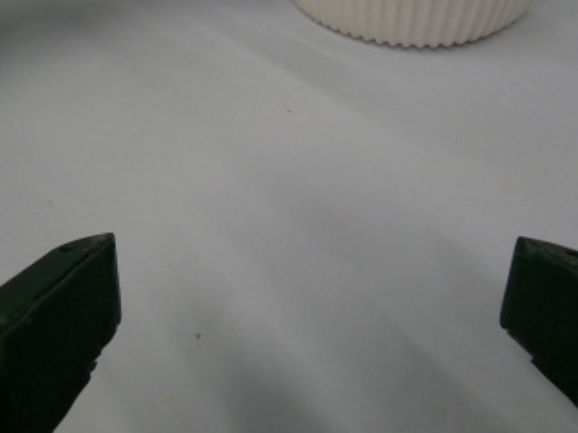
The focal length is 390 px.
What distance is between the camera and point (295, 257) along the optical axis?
0.143 metres

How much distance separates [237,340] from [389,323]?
4.9 centimetres

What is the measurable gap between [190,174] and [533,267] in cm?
13.4

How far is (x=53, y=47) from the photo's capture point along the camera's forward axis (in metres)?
0.258

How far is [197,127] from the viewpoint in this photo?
7.55 inches

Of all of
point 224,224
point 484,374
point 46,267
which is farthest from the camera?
point 224,224

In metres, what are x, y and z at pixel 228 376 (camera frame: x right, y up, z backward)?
(-0.019, -0.049, -0.120)

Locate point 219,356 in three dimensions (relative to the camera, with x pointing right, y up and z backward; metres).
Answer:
(-0.022, -0.044, -0.124)

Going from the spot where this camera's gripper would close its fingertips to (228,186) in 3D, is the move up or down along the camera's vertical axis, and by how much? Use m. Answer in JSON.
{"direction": "up", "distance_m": 0.019}

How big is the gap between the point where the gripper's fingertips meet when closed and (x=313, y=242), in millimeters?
34

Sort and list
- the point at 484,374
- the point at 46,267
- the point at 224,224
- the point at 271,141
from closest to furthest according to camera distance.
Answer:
the point at 46,267, the point at 484,374, the point at 224,224, the point at 271,141

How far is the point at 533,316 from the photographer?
0.272 ft

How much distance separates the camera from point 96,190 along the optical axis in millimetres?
173

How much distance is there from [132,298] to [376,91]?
0.481 feet

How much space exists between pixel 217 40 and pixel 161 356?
19.2 centimetres

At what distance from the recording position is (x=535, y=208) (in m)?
0.147

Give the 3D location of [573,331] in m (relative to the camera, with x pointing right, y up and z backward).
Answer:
(0.052, -0.021, -0.074)

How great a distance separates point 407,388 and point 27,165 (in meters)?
0.195

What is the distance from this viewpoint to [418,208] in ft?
0.496

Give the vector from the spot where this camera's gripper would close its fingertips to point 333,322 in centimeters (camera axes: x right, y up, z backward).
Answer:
(1.1, -2.8, -1.5)

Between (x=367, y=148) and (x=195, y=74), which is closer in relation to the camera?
(x=367, y=148)

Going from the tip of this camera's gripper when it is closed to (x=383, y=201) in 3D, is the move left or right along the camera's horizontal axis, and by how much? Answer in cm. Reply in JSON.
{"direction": "right", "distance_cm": 3.3}

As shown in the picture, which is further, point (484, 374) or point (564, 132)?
point (564, 132)

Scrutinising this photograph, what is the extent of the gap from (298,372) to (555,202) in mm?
111

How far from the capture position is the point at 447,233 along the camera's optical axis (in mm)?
144

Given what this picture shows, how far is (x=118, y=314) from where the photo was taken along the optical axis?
0.087 metres

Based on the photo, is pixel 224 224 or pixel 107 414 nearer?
pixel 107 414
